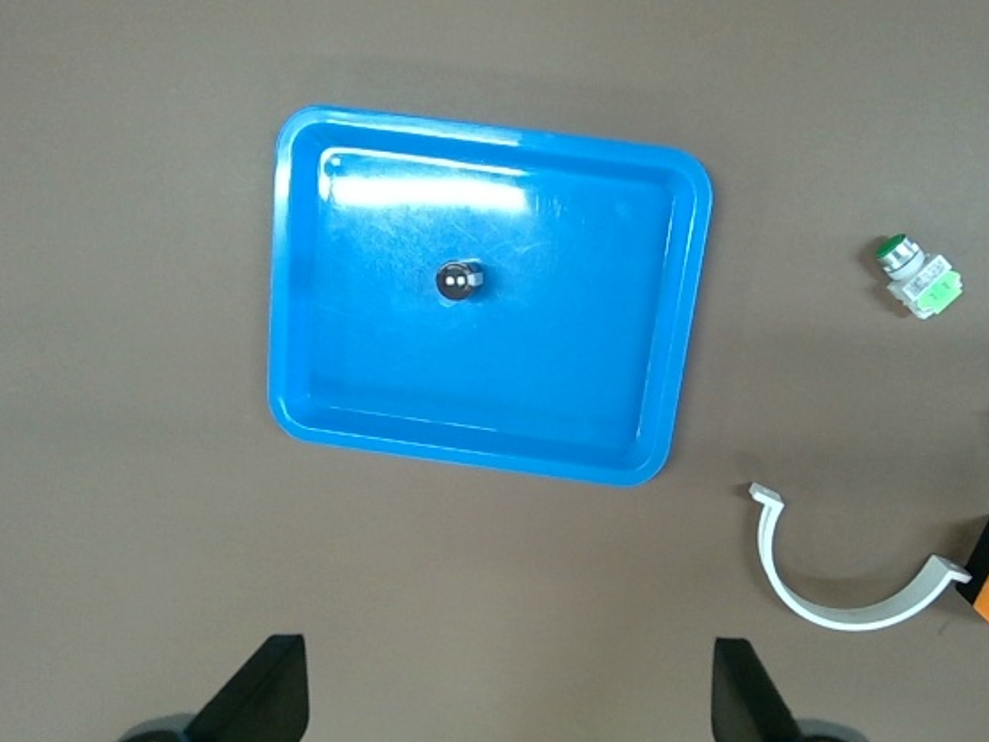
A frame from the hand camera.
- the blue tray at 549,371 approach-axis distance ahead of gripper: 0.422 meters
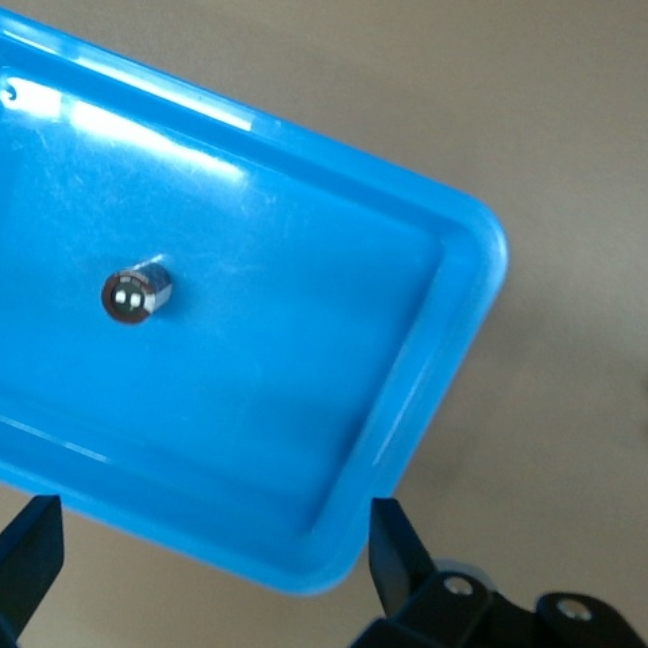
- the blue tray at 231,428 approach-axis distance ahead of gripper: 0.178 meters
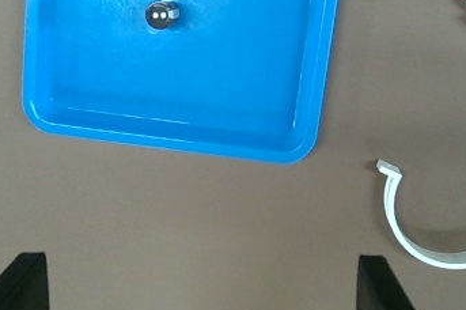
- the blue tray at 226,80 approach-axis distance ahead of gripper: 0.445 meters
